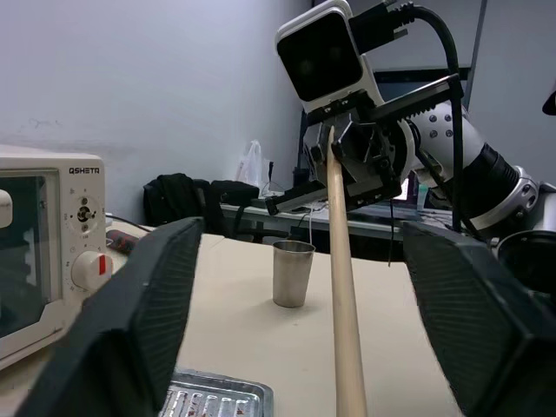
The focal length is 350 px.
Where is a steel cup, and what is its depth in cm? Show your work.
Pixel: (292, 271)
Edge pixels: (294, 241), (294, 307)
Apparent size = 307 - 241 = 66 px
Physical size ≈ 9.8 cm
Distance from the camera = focal length × physical size / apparent size = 350 × 9.8 / 66 = 52.0 cm
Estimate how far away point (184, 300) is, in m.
0.09
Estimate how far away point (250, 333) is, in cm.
40.9
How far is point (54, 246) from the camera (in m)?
0.30
